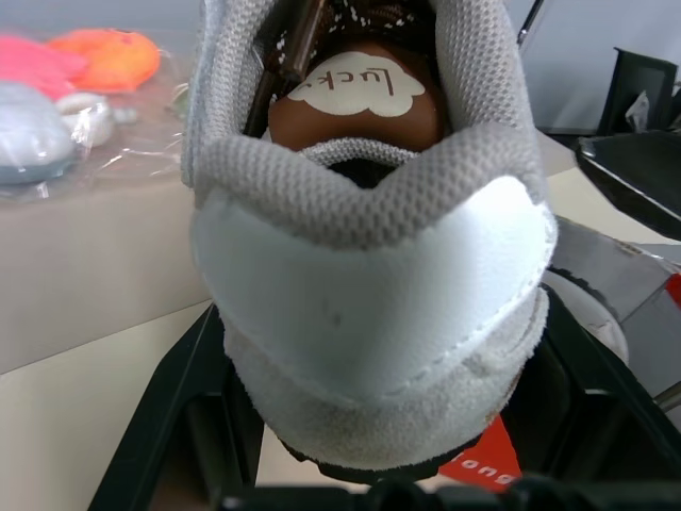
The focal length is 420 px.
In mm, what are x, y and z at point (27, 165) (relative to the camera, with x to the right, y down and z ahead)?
(-201, -59, 263)

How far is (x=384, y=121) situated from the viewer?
0.215 feet

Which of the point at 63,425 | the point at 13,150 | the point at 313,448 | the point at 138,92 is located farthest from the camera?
the point at 138,92

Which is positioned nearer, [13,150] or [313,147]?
[313,147]

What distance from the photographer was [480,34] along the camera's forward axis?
0.200ft

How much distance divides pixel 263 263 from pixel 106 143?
31.7 centimetres

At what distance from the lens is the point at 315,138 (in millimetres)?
67

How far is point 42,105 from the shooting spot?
0.915 ft

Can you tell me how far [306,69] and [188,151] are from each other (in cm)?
2.4

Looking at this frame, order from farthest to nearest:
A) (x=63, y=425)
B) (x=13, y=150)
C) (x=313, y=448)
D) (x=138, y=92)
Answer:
1. (x=138, y=92)
2. (x=13, y=150)
3. (x=63, y=425)
4. (x=313, y=448)

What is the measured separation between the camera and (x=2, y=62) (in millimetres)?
319

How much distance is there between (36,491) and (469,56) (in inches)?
8.05

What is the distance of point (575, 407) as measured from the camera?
6.1 centimetres

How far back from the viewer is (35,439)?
0.171m

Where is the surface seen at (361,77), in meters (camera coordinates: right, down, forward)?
(0.003, -0.030, 0.068)

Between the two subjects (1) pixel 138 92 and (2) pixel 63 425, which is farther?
(1) pixel 138 92

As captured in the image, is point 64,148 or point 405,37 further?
point 64,148

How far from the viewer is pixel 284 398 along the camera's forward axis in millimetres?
59

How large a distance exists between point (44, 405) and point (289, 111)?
0.625ft

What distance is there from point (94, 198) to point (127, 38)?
217 millimetres

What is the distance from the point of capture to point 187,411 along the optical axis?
60 millimetres

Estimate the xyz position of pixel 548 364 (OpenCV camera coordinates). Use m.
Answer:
(0.033, 0.017, 0.066)

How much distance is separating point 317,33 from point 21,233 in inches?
10.39
